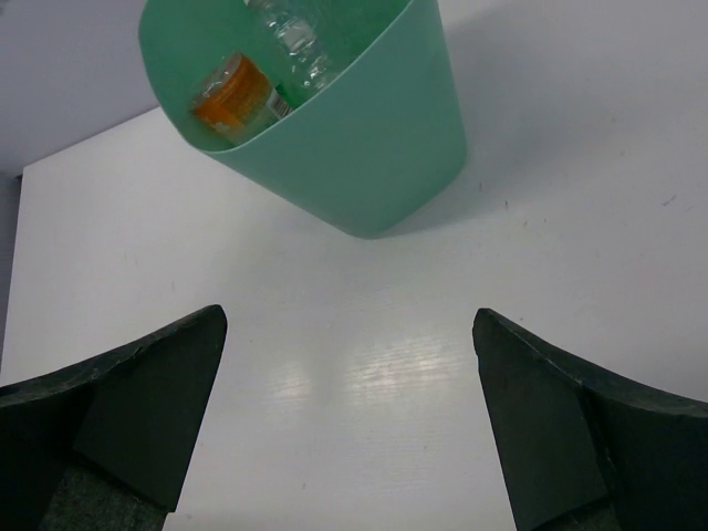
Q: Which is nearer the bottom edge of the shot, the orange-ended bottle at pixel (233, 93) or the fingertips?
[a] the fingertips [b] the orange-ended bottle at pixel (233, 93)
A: a
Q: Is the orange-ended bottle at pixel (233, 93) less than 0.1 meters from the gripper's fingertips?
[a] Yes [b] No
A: b
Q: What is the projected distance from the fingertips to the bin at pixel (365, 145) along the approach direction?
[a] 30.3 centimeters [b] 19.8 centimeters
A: b
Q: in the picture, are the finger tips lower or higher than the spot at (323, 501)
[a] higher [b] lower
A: a
